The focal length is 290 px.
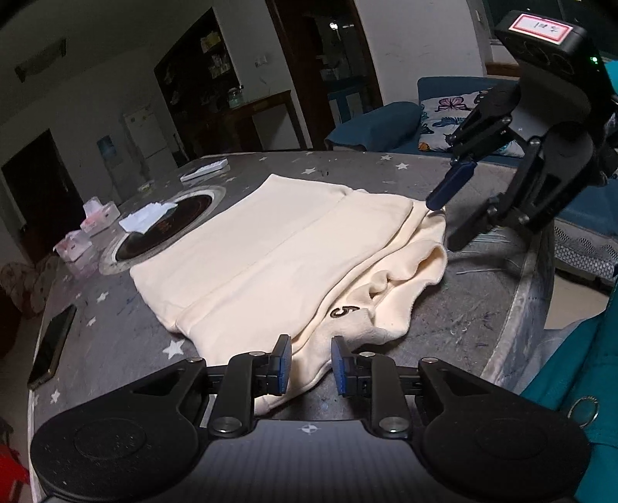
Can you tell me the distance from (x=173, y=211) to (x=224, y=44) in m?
2.968

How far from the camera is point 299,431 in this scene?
5.8cm

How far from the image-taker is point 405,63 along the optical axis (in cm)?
145.3

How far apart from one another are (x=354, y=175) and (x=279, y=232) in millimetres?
170

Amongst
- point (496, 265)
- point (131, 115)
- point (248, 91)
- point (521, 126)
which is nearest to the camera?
point (521, 126)

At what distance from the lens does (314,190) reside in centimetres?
39.0

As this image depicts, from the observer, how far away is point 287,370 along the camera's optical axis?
11.8 centimetres

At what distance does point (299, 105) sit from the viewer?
7.631 ft

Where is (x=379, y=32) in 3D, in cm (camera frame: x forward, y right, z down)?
(138.7, 46.2, -161.5)

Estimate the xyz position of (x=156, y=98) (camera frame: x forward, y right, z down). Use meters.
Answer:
(3.656, -2.593, -2.909)

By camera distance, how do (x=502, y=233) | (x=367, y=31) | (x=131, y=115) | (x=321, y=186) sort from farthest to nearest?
1. (x=131, y=115)
2. (x=367, y=31)
3. (x=321, y=186)
4. (x=502, y=233)

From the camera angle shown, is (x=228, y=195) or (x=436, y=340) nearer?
(x=436, y=340)

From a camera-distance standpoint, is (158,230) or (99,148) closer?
(158,230)

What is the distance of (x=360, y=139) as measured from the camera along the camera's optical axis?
1.210m

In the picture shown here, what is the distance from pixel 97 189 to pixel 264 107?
3.312m

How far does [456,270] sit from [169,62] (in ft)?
16.127

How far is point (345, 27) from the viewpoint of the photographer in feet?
9.157

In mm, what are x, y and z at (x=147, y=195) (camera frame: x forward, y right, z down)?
(820, -543, -253)

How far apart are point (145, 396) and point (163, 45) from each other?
5.004m

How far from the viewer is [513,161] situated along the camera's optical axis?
3.294 feet

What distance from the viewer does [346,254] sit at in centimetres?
23.7

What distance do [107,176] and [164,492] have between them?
506.5 centimetres

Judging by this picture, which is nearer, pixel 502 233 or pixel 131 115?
pixel 502 233
